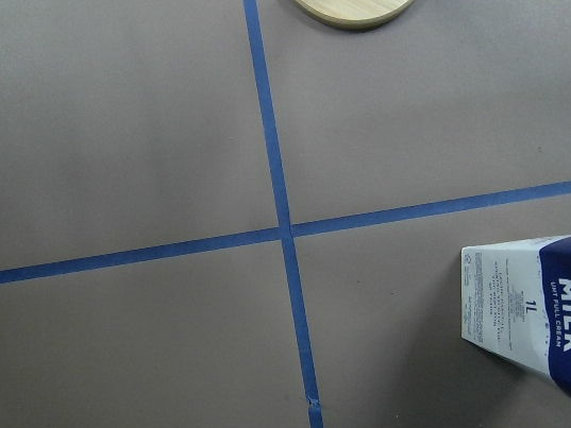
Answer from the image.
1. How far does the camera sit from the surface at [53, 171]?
37.7 cm.
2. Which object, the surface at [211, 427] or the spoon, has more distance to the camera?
No spoon in view, so I can't say.
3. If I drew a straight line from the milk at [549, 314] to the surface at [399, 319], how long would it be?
12.4 cm.
